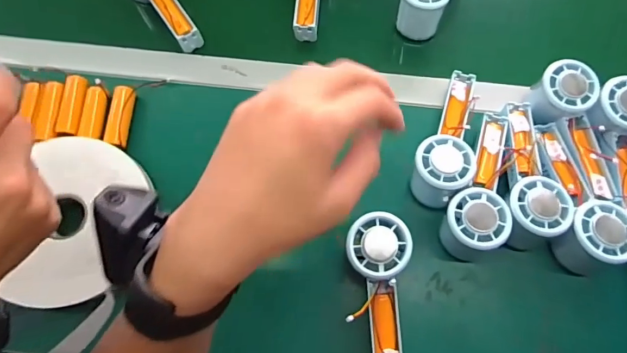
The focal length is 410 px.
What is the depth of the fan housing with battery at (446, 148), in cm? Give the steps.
Endpoints: (462, 73), (436, 209)
Physical size ~ 14.6 cm
Apparent size = sqrt((462 - 436)**2 + (209 - 73)**2) = 138 px
Distance from the camera = focal length * physical size / apparent size = 410 * 14.6 / 138 = 43.4 cm
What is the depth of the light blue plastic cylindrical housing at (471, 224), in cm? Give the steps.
Endpoints: (472, 186), (472, 261)
Physical size ~ 7.2 cm
Apparent size = 261 - 186 = 75 px
Distance from the camera = focal length * physical size / apparent size = 410 * 7.2 / 75 = 39.4 cm
